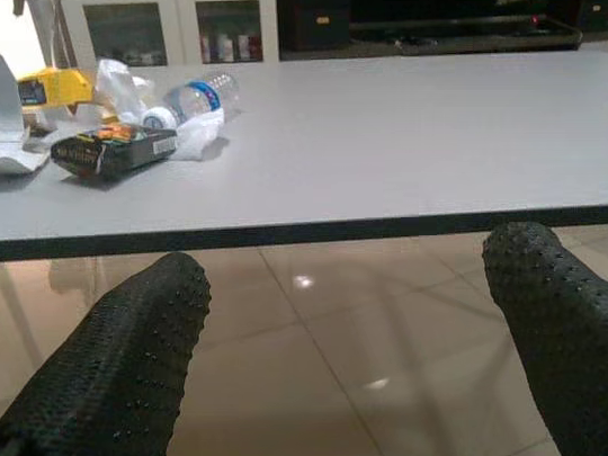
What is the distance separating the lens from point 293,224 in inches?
11.81

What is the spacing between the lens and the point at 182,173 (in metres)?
0.374

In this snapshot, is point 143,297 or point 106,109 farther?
point 106,109

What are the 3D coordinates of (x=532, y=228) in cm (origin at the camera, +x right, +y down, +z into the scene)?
(4.9, 0.0, 9.8)

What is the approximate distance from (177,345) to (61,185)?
32.2 centimetres

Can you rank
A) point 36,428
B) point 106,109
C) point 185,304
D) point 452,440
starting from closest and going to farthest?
point 36,428 < point 185,304 < point 106,109 < point 452,440

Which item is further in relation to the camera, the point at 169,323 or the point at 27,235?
the point at 27,235

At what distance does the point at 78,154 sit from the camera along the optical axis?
349mm

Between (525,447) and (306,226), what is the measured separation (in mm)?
808

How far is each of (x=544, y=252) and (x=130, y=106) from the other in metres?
0.407

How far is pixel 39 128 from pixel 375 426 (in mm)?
783

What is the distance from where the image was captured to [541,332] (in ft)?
0.265

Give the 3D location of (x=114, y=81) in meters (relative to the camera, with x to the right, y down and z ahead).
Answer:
(-0.172, -0.133, 0.422)

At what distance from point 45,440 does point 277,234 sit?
24.3 cm

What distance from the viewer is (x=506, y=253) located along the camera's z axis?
0.098 meters

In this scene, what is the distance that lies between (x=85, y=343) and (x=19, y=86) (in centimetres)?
46.1

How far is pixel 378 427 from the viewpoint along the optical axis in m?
0.904

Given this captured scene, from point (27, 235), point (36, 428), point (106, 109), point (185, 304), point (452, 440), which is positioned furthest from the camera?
point (452, 440)

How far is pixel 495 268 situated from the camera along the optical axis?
3.98 inches

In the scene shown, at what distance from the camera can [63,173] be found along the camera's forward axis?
1.232ft

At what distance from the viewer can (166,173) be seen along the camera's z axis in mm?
375

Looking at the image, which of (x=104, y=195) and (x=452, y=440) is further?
(x=452, y=440)

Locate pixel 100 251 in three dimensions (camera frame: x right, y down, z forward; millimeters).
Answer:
(-136, 16, 310)
